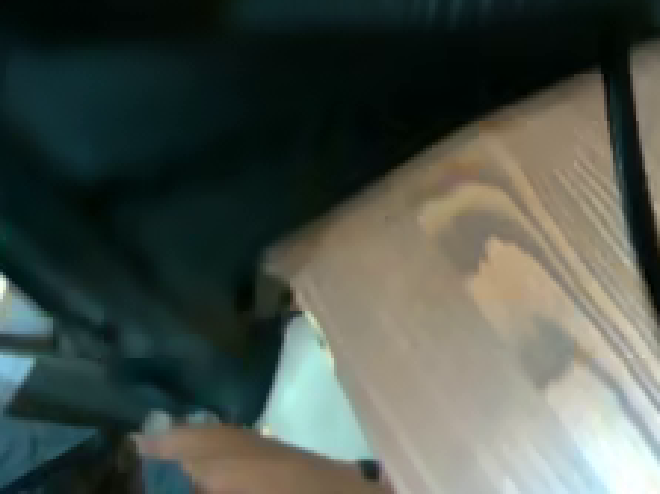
Between pixel 451,264 and pixel 258,412, the one that lies farther from the camera is pixel 258,412.
Between pixel 247,28 and pixel 418,226, the greater distance from the camera belongs to pixel 418,226.
Comparing how far pixel 457,16 and pixel 492,412 are from the camera, the nearer is pixel 457,16.
